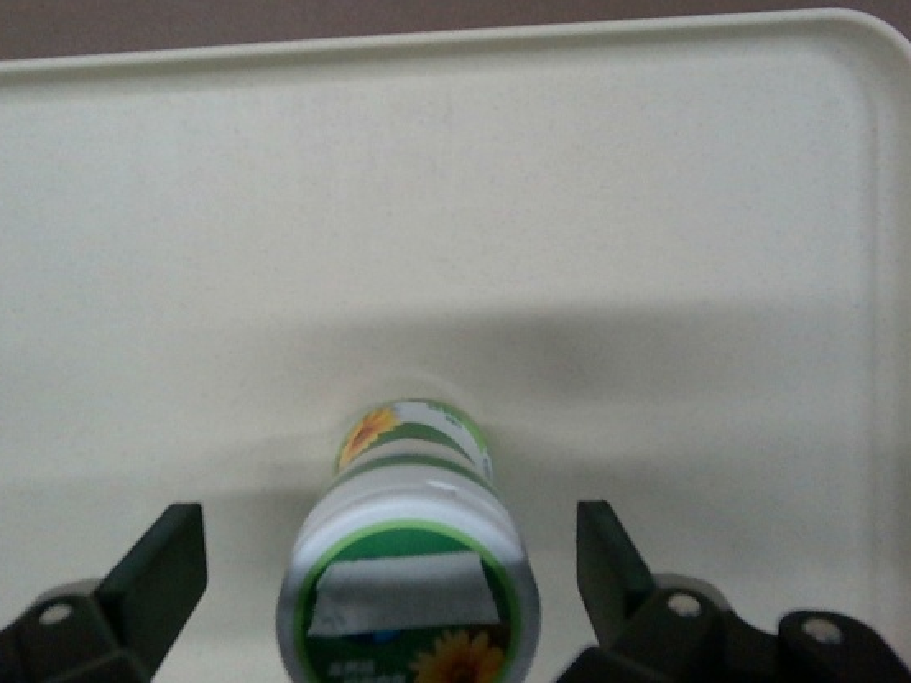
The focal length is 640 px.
### how far is the green gum at (406, 576) off the gripper centerline, left or right in m?
0.005 right

### tcp to the cream tray at (393, 190) along the approach axis, how far
I need it in m. Just the number.
0.060

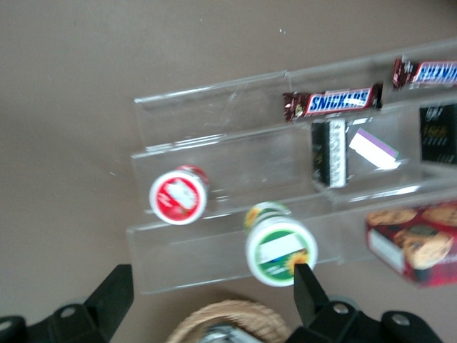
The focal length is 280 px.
### how far is the small white green-lidded gum bottle at (279, 246) off the gripper centerline, left or right in m?
0.048 right

### tcp to the small white green-lidded gum bottle at (279, 246) along the approach axis, how far
I need it in m. Just the number.
0.068

